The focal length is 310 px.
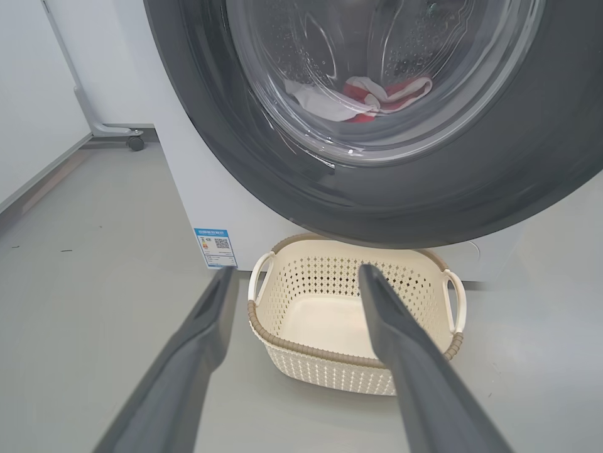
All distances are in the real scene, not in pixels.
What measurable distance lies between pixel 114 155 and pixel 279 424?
1.090m

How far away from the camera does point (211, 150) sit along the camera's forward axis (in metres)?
0.430

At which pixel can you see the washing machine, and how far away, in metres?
(205, 189), 0.505 metres

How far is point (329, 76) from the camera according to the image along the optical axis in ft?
1.532

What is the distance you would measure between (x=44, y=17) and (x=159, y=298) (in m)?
0.921

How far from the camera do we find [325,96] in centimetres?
46.1

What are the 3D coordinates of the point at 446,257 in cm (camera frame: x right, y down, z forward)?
(25.7, 5.4, 54.5)

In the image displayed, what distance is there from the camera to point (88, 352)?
1.703ft

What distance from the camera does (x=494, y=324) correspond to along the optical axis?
0.542 meters

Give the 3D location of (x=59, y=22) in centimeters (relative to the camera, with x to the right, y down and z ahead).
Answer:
(-72.1, -61.1, 89.4)

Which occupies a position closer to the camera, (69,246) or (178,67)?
(178,67)

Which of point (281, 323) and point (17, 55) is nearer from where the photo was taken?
point (281, 323)

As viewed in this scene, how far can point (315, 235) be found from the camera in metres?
0.528

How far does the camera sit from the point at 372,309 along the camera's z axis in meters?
0.090

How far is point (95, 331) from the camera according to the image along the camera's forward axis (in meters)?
0.551

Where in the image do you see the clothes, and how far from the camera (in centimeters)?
(369, 97), 46.7 centimeters

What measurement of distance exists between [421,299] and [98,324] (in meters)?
0.590

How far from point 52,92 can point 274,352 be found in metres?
1.062

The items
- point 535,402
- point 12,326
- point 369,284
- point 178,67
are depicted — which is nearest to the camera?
point 369,284
